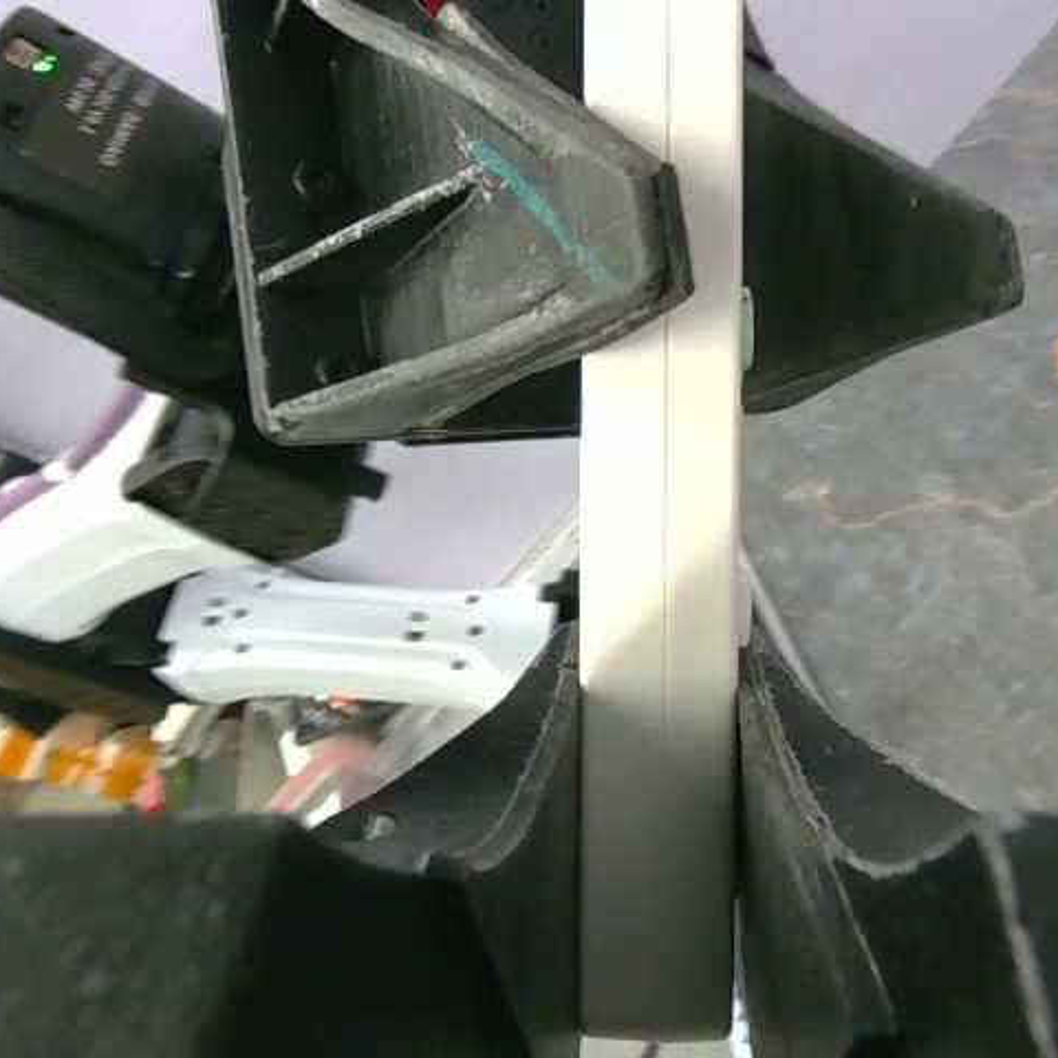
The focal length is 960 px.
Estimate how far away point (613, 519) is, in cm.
11.2
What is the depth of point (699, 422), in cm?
11.2
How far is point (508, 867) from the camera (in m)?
0.067
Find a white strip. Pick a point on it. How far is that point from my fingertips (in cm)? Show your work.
Where the fingertips would meet: pixel (663, 642), depth ≈ 14.9 cm
White strip: pixel (660, 450), depth ≈ 11.2 cm
Forward = object depth - fingertip depth = 11.2 - 14.9 = -3.7 cm
Right of the fingertips ≈ 0.0 cm
Down from the fingertips ≈ -2.7 cm
Straight-line distance = √(forward² + right² + down²) = √((-3.7)² + 0.0² + (-2.7)²) = 4.6 cm
